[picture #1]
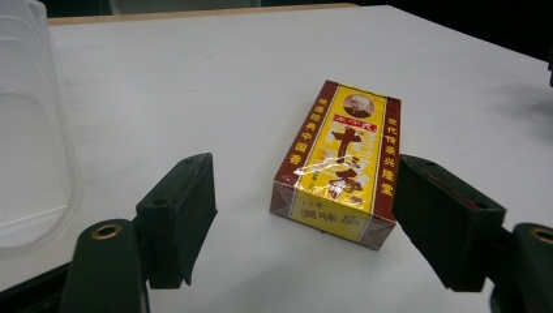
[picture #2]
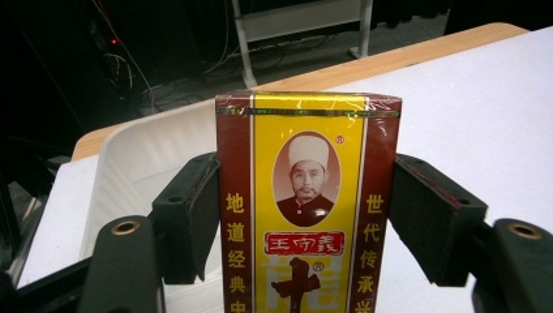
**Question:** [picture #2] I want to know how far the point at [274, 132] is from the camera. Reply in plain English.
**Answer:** Relative to the camera, the point at [274, 132] sits at a depth of 0.088 metres.

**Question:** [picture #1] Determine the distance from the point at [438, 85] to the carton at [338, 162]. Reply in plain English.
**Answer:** The actual distance between the point at [438, 85] and the carton at [338, 162] is close to 0.215 metres.

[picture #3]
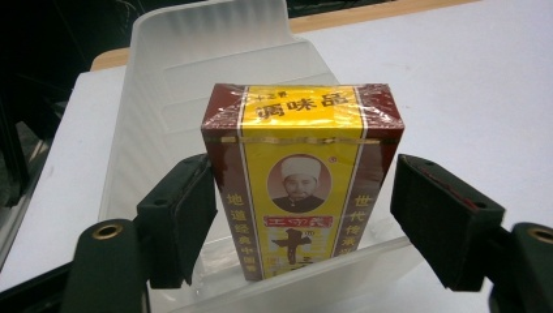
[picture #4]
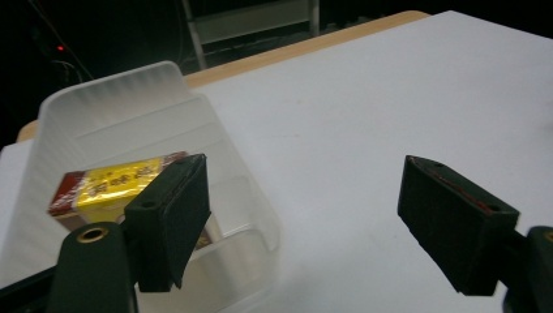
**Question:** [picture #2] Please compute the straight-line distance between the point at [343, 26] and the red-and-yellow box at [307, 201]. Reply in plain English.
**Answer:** Measured point to point, the point at [343, 26] and the red-and-yellow box at [307, 201] are 2.005 metres apart.

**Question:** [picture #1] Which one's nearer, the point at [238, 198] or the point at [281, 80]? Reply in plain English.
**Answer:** Of the point at [238, 198] and the point at [281, 80], nearest the camera position is the point at [238, 198].

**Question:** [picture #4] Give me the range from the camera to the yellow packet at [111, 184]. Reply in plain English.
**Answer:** Seen from the camera, the yellow packet at [111, 184] lies at a depth of 0.129 metres.

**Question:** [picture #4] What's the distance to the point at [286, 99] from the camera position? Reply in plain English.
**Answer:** The point at [286, 99] sits 0.389 metres from the camera.

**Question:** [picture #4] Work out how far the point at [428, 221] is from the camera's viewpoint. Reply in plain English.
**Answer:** The point at [428, 221] has a depth from the camera of 0.085 metres.

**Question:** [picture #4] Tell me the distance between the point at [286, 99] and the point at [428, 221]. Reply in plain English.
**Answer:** As the crow flies, the point at [286, 99] to the point at [428, 221] is 0.321 metres.

